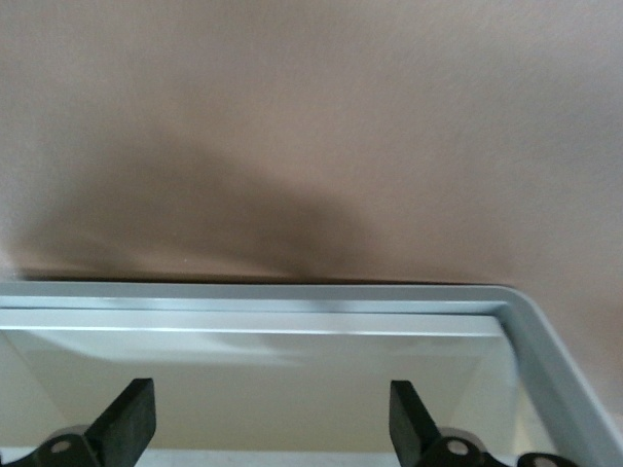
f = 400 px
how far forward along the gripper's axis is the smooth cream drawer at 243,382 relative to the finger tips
55 mm

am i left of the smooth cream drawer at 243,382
no

